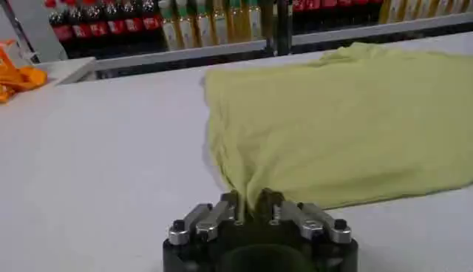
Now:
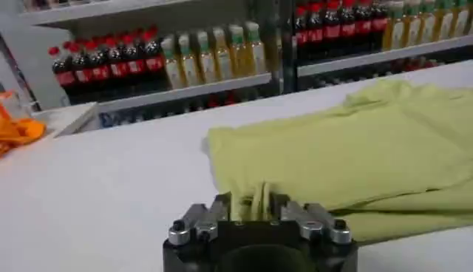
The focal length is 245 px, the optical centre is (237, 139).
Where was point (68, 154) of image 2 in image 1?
[70, 98]
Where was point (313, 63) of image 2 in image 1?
[308, 32]
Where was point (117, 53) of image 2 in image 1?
[115, 10]
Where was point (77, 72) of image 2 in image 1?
[74, 27]
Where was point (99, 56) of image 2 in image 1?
[96, 12]
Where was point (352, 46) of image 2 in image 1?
[348, 18]
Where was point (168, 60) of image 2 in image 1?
[166, 21]
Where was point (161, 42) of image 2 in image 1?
[158, 1]
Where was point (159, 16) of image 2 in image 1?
out of view
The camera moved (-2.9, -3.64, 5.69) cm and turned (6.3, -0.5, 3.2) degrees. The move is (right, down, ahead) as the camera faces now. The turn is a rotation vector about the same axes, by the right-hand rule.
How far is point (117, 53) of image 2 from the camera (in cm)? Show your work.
Same point in image 1: (115, 10)
Lens distortion: small
Corrected for the turn = (115, 10) rotated by (-6.3, 0.5, -3.2) degrees = (117, 50)
Disparity in y = 50 - 53 = -3 px, too small to triangulate
Depth ≈ 94.7 cm
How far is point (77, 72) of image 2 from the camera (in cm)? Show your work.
Same point in image 1: (74, 27)
Lens distortion: small
Corrected for the turn = (74, 27) rotated by (-6.3, 0.5, -3.2) degrees = (79, 67)
Disparity in y = 67 - 72 = -5 px, too small to triangulate
Depth ≈ 94.6 cm
